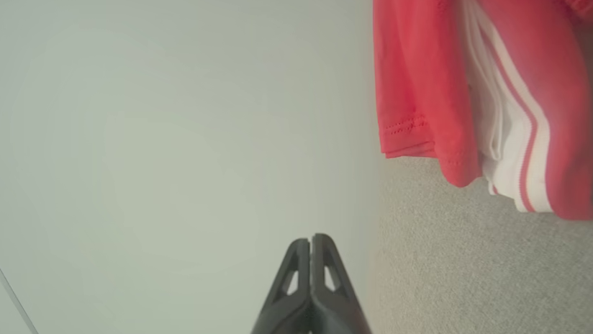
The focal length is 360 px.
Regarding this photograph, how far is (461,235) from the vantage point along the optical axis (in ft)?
0.775

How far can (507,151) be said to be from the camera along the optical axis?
0.168 m

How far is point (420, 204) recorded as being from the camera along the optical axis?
0.309 m

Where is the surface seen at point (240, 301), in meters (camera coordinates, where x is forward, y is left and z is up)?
(0.910, 0.150, -0.359)

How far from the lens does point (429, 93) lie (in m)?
0.179

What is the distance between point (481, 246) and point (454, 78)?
0.113 metres

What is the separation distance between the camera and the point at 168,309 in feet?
2.962

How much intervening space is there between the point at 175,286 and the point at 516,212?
33.93 inches

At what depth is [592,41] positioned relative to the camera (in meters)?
0.147

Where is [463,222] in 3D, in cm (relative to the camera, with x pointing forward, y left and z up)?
(23.4, -11.3, -3.8)

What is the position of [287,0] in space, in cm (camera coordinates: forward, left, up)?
(68.8, 1.6, 30.0)

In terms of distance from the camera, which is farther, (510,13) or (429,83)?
(429,83)

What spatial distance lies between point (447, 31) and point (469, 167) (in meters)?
0.065

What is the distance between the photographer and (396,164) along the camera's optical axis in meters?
0.378

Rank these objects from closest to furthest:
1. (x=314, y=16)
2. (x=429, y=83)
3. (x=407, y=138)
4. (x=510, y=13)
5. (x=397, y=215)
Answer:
(x=510, y=13) → (x=429, y=83) → (x=407, y=138) → (x=397, y=215) → (x=314, y=16)

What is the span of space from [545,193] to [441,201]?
123mm

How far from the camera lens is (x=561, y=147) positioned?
0.447ft

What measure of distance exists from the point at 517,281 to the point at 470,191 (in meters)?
0.066

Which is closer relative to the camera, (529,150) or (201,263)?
(529,150)

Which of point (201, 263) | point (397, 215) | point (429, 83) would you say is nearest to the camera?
point (429, 83)

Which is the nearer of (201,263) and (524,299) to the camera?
(524,299)

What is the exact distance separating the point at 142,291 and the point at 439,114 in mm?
906

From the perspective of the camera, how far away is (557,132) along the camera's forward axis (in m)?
0.138
